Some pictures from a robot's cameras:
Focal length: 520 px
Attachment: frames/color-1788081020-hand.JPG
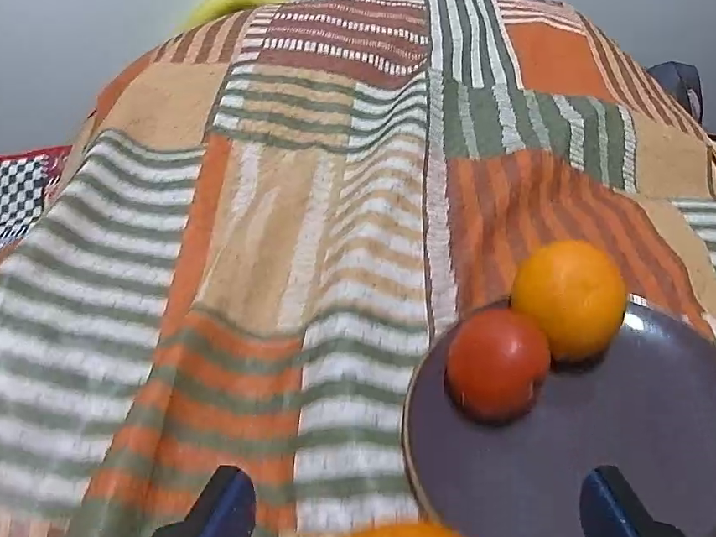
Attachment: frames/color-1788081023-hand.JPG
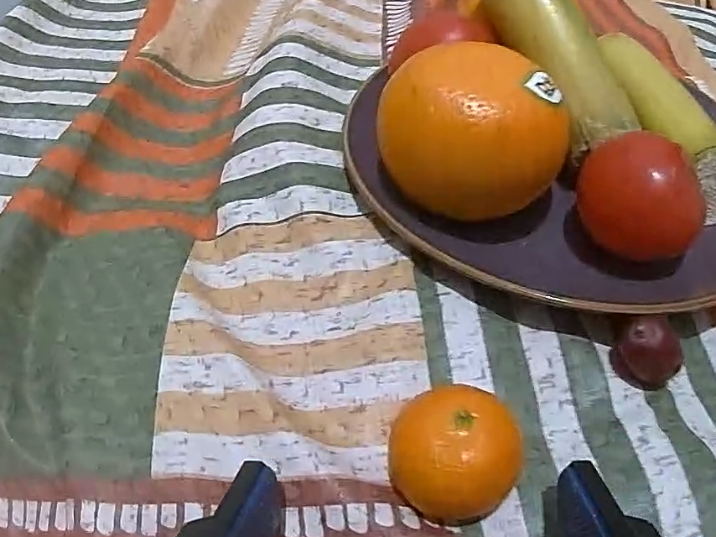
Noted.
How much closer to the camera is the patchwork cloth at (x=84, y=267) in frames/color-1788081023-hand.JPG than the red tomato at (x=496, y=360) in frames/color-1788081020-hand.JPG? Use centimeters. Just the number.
7.1
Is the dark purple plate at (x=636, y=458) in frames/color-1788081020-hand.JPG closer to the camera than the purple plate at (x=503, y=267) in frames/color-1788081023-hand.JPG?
No.
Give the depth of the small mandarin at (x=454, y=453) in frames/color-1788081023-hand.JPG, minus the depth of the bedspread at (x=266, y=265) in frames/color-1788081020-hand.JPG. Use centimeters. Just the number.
-18.9
